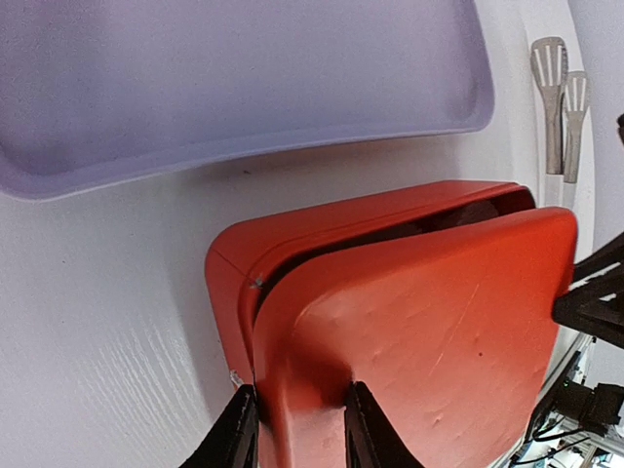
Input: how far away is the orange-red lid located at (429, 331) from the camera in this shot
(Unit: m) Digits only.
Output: 0.10
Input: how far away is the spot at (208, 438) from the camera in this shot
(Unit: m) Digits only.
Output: 0.06
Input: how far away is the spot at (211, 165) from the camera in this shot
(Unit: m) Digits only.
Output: 0.14
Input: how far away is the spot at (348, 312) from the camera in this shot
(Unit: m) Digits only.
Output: 0.08
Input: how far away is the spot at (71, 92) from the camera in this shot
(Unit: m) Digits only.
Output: 0.10
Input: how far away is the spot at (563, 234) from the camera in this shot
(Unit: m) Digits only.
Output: 0.13
